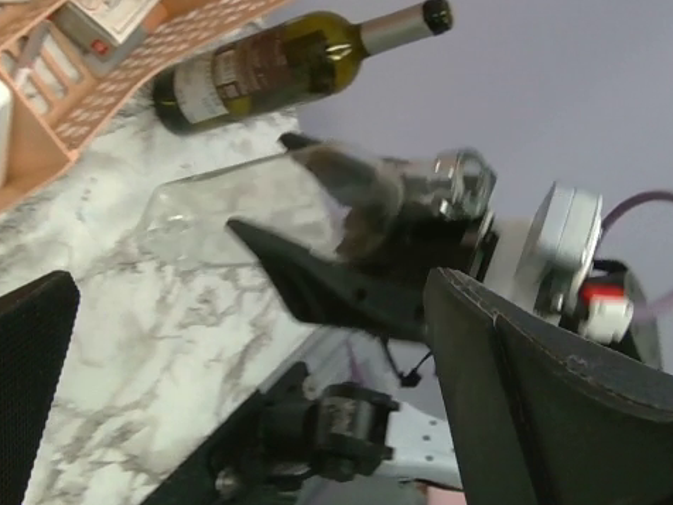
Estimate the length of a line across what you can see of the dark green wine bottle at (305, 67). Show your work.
True size ≈ 7.3 cm
Edges: (289, 19), (316, 100)
Size in pixels = √((316 − 289)² + (100 − 19)²) = 85 px
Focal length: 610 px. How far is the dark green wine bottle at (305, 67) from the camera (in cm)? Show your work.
Depth = focal length × true size ÷ size in pixels = 610 × 7.3 ÷ 85 = 52.4 cm
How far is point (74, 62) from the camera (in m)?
0.528
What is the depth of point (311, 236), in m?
0.329
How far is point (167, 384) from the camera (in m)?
0.568
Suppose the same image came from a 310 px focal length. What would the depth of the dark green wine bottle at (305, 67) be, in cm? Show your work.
Depth = focal length × true size ÷ size in pixels = 310 × 7.3 ÷ 85 = 26.6 cm
